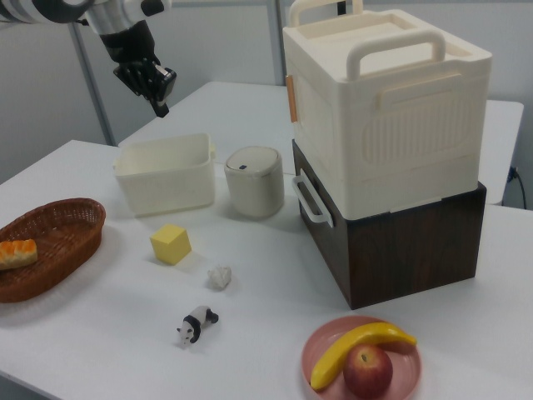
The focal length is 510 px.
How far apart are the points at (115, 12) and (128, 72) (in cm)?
12.2
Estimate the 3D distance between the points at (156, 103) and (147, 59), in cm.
9.5
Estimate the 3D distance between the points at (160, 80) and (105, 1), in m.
0.147
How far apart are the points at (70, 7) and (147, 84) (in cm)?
20.7
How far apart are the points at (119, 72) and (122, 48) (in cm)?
9.9
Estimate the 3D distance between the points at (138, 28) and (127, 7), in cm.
4.3
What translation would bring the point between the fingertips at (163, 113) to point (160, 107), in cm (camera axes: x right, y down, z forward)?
-0.1, -0.8, -2.4
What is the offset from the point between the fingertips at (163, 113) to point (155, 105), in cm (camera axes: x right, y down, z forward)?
-0.9, -1.0, -2.7
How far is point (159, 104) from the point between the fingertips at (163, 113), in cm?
3.1
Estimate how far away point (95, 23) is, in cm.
74.0
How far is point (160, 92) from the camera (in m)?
0.841
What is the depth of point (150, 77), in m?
0.825
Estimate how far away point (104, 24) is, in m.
0.736
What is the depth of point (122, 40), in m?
0.762
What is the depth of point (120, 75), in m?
0.866
